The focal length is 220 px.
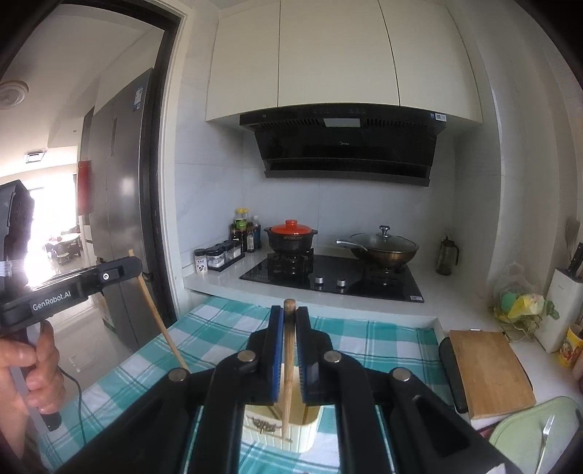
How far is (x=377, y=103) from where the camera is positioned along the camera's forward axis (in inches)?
26.41

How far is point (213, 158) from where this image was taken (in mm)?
1044

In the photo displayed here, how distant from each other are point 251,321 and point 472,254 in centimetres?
96.0

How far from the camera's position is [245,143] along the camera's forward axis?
4.209 ft

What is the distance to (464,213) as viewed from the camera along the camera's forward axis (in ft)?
2.727

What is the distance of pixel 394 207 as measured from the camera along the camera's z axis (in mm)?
1107

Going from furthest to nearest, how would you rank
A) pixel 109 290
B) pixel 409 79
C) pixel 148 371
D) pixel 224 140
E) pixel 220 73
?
pixel 109 290, pixel 224 140, pixel 220 73, pixel 409 79, pixel 148 371

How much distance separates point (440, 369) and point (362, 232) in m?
0.872

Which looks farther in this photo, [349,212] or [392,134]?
[349,212]

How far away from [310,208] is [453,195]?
84.4 cm

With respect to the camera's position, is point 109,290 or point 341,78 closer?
point 341,78

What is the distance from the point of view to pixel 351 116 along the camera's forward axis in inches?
29.17

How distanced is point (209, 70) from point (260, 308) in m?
1.195

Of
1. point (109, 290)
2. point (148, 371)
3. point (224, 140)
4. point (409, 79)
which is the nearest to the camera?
point (148, 371)

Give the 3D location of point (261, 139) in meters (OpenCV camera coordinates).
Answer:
(-0.134, -0.578, 1.035)

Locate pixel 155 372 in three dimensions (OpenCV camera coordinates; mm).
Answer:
(-355, 322, 461)

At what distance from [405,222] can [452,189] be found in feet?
1.144

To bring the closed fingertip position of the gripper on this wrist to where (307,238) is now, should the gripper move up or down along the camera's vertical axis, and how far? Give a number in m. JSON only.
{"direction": "up", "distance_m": 0.101}

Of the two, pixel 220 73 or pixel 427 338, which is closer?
pixel 427 338

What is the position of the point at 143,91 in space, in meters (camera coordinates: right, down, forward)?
(-0.699, -0.777, 0.697)

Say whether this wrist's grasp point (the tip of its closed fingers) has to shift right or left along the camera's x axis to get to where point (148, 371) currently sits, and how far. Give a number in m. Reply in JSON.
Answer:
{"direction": "left", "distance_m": 0.378}

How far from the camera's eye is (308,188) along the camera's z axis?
1.239 metres

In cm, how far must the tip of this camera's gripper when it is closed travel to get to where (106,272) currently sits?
15.0

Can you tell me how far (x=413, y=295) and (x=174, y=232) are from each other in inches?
39.45

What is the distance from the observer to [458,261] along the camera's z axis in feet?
2.865

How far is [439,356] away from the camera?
1.628 ft

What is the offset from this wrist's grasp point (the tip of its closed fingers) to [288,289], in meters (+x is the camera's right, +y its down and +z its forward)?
(0.002, 0.106, 0.733)
